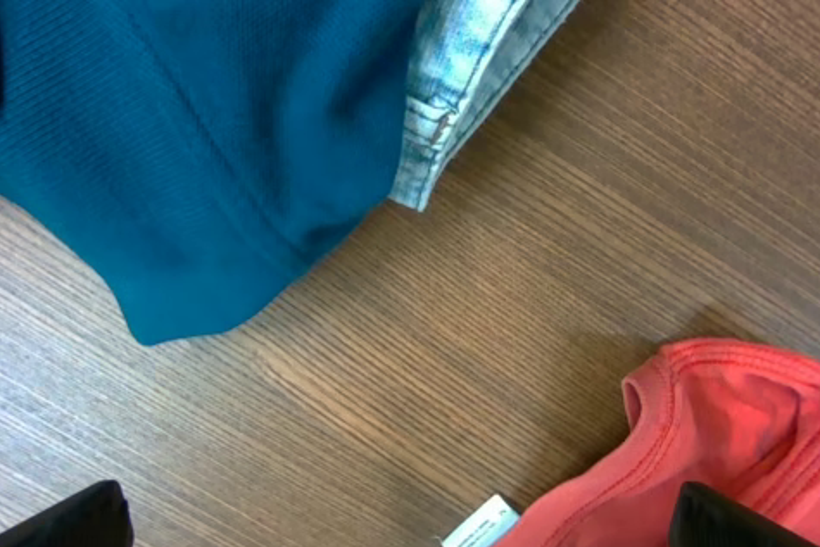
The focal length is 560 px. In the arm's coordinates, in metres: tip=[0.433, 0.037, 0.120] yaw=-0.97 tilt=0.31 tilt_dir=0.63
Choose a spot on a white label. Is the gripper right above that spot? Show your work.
White label: pixel (494, 518)
Where the gripper would land: (405, 348)
Error right in the image ≈ 0.038 m
Error up in the image ≈ -0.073 m
Image right, in the arm's axes = (cos(yaw), sin(yaw)) = (cos(-0.97), sin(-0.97)) = (0.565, -0.825)
Image up, in the arm's axes = (-sin(yaw), cos(yaw)) = (0.825, 0.565)
Move = error right * image right + error up * image up = 0.038 * (0.565, -0.825) + (-0.073) * (0.825, 0.565) = (-0.039, -0.073) m
Target = tip + move = (0.433, 0.037) + (-0.039, -0.073) = (0.394, -0.036) m
Distance to move = sqrt((-0.039)^2 + (-0.073)^2) = 0.083 m
Lined up (within 0.02 m)? 0.083 >= 0.02, so no
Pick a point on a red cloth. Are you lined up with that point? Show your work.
Red cloth: pixel (746, 414)
Where the gripper would land: (405, 348)
Error right in the image ≈ 0.136 m
Error up in the image ≈ -0.025 m
Image right, in the arm's axes = (cos(yaw), sin(yaw)) = (cos(-0.97), sin(-0.97)) = (0.565, -0.825)
Image up, in the arm's axes = (-sin(yaw), cos(yaw)) = (0.825, 0.565)
Move = error right * image right + error up * image up = 0.136 * (0.565, -0.825) + (-0.025) * (0.825, 0.565) = (0.056, -0.126) m
Target = tip + move = (0.433, 0.037) + (0.056, -0.126) = (0.489, -0.089) m
Distance to move = sqrt(0.056^2 + (-0.126)^2) = 0.138 m
Lined up (within 0.02 m)? 0.138 >= 0.02, so no
